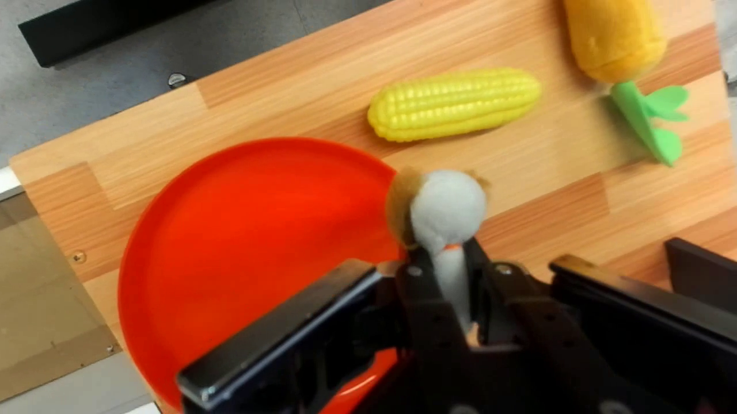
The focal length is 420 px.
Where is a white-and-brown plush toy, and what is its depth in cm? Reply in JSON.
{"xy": [448, 207], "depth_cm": 14.8}
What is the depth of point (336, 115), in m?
0.240
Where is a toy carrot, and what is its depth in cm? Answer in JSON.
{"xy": [616, 40], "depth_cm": 22.1}
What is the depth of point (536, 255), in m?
0.265
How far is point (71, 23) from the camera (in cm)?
68.7
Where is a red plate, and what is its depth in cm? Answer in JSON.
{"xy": [253, 242], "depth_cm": 24.7}
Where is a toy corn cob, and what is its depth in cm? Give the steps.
Location: (455, 106)
Edge pixels: (367, 119), (540, 88)
Size in the image = √((540 - 367)² + (119 - 88)²) = 176 px
Actual size ≈ 9.6 cm
Depth = focal length · actual size / size in the image = 420 · 9.6 / 176 = 22.9 cm
